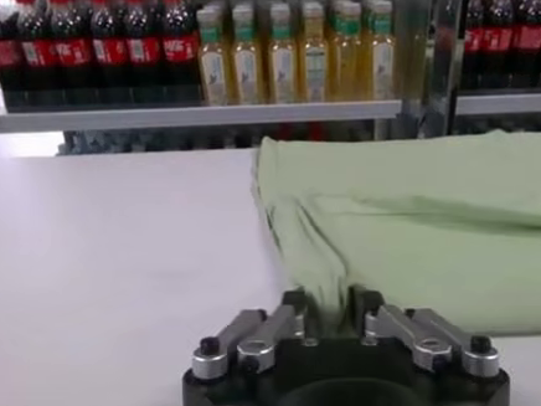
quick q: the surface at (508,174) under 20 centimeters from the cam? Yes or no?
No.
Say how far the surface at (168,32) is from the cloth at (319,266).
Roughly 74.2 centimeters.
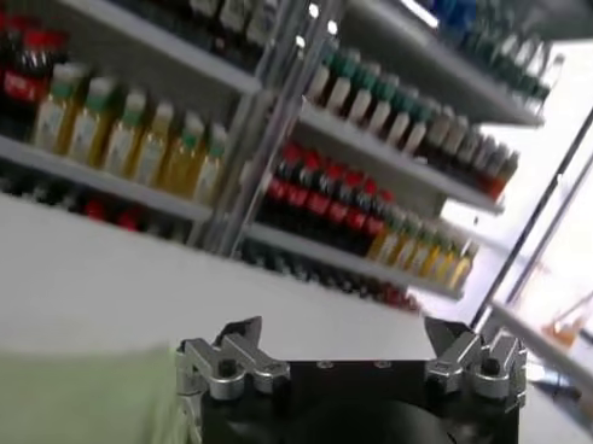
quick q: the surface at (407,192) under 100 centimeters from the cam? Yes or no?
No.
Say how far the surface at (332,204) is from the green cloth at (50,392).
Roughly 97.0 centimeters.
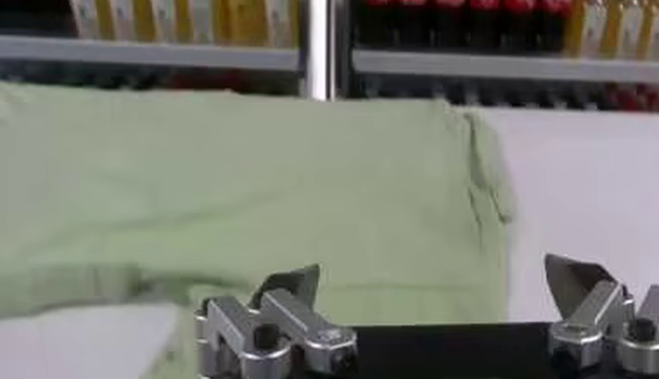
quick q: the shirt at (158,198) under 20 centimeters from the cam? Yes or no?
No.
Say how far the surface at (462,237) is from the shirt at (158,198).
Roughly 22.0 centimeters.
